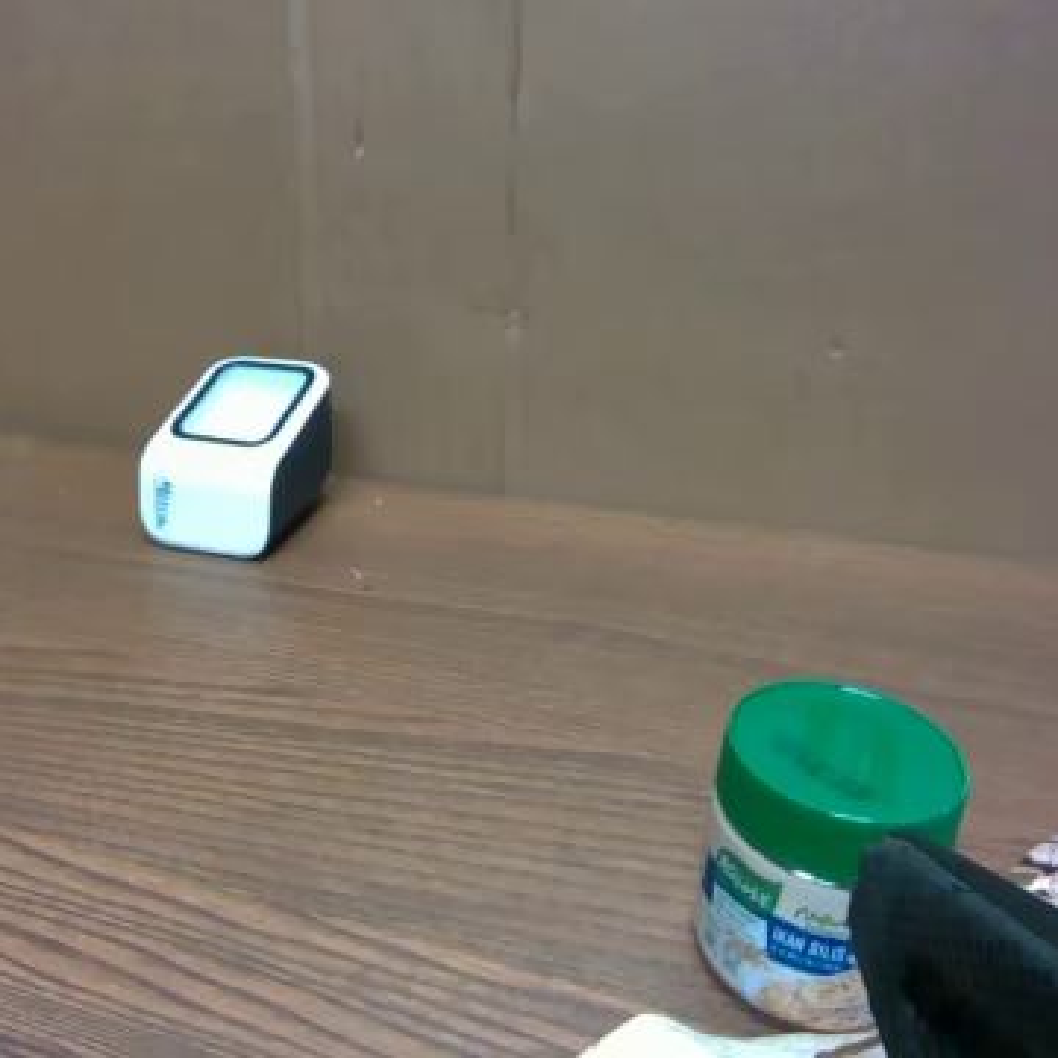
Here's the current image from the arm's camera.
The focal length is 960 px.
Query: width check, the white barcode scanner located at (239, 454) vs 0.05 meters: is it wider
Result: yep
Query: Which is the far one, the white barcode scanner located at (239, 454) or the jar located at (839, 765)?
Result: the white barcode scanner
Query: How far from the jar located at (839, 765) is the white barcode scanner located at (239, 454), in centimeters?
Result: about 37.5 centimeters
